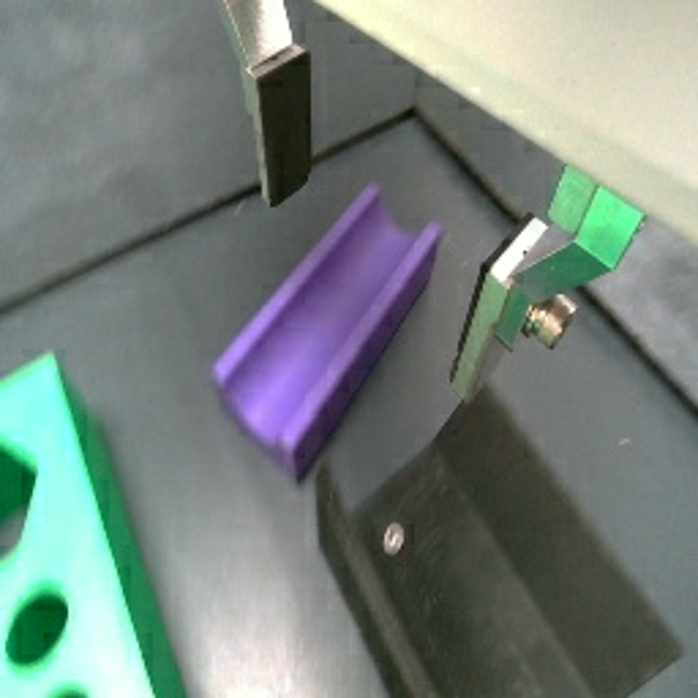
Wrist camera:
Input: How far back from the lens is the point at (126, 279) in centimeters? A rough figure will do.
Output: 30cm
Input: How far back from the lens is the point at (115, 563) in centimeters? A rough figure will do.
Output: 17cm
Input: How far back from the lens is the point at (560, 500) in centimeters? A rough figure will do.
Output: 20cm
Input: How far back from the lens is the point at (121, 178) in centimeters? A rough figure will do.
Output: 30cm
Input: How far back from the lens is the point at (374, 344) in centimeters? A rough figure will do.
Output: 25cm
